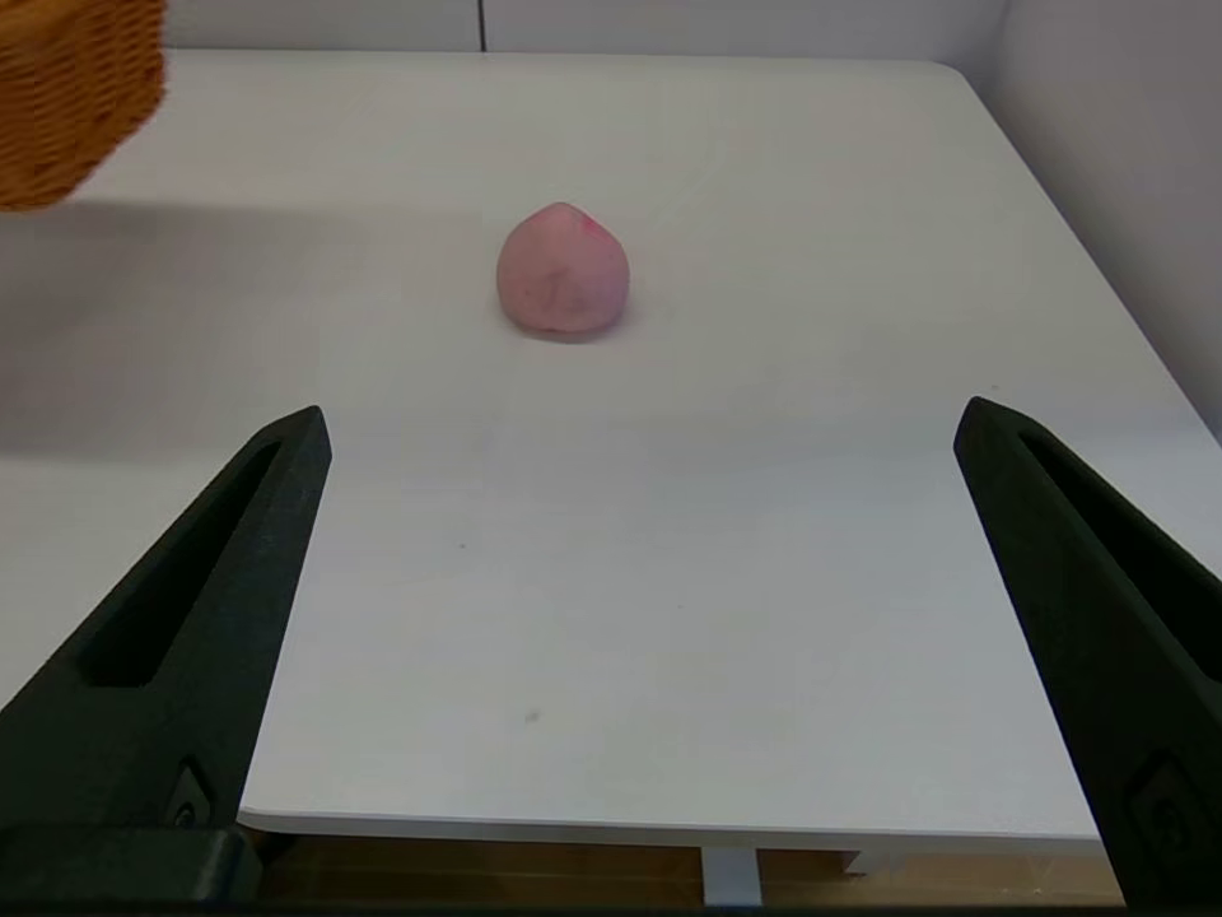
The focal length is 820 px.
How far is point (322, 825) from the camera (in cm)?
24.1
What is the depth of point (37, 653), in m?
0.274
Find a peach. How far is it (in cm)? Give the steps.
Position in the image: (560, 270)
Edge pixels: (558, 340), (569, 204)
Size in the image = √((569 − 558)² + (340 − 204)²) = 136 px
Physical size ≈ 6.3 cm
Distance = focal length × physical size ÷ size in the image = 820 × 6.3 ÷ 136 = 38.0 cm
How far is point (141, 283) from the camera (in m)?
0.425
